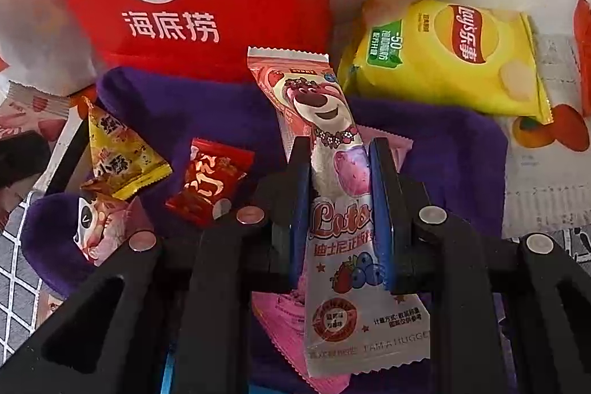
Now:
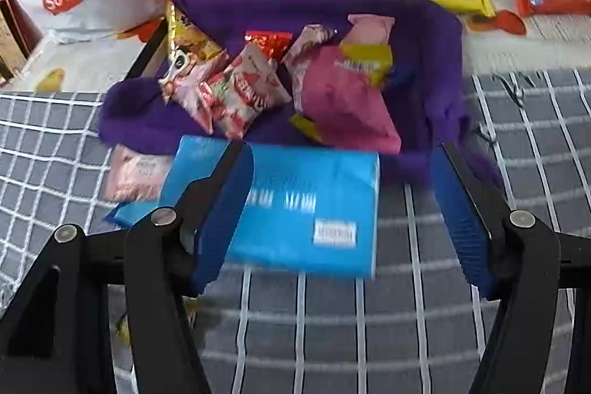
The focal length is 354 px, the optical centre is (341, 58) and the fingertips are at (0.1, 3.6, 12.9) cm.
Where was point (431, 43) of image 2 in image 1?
[463, 181]
